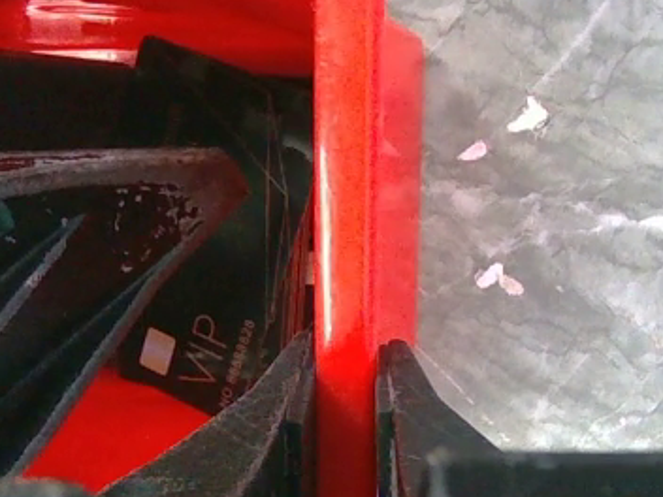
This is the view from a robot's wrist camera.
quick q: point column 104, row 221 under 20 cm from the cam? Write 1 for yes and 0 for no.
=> 1
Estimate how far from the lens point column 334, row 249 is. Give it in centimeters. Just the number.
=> 11.6
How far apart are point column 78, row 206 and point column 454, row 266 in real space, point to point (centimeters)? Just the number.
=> 9.4
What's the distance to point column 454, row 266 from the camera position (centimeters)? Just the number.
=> 19.1
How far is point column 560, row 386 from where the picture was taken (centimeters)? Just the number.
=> 18.7
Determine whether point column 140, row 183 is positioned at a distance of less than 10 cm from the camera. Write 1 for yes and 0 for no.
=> 0
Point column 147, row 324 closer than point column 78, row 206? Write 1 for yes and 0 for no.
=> 0
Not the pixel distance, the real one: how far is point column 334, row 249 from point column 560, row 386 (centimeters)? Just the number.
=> 9.8
